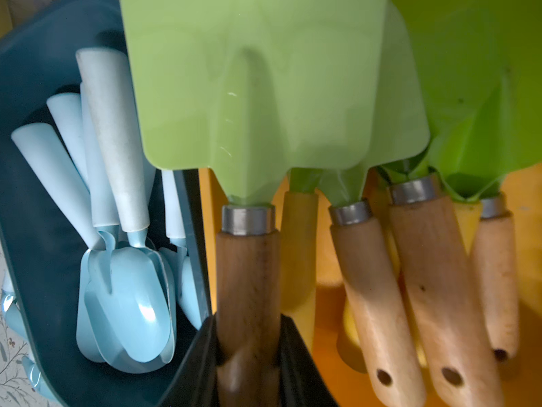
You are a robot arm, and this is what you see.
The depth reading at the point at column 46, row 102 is 6.0 inches.
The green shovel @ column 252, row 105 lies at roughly 2.7 inches from the camera.
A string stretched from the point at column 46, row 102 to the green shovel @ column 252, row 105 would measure 7.3 inches.
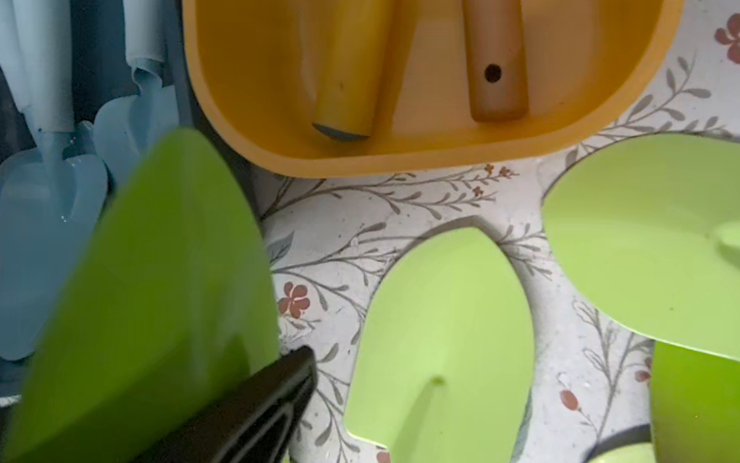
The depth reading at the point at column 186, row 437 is 4.0 inches.
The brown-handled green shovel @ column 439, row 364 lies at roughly 9.6 inches from the camera.
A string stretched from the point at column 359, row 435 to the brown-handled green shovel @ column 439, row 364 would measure 1.9 inches.
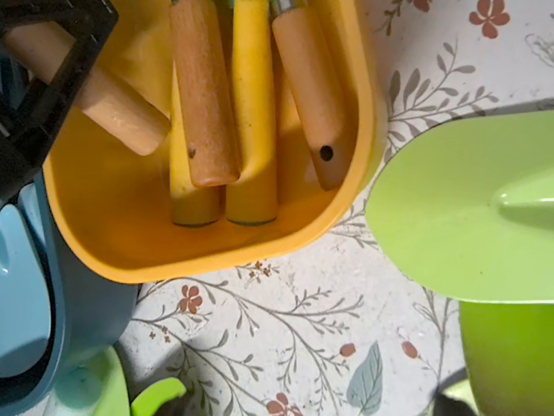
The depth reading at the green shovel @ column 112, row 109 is 9.1 inches.
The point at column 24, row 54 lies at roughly 8.2 inches from the camera.
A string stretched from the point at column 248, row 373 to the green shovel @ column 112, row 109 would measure 5.7 inches.
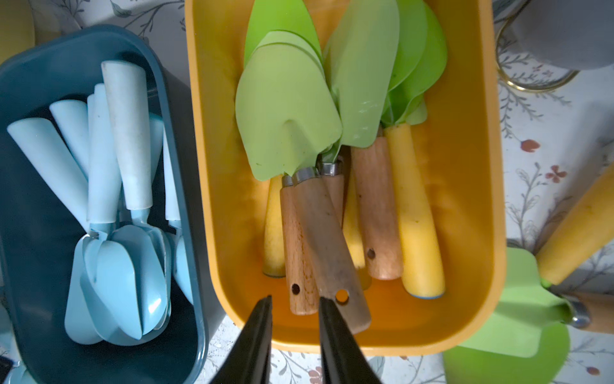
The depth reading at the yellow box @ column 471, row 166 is 4.7 inches.
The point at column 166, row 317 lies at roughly 7.3 inches from the camera.
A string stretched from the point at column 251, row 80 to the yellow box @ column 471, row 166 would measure 5.7 inches.
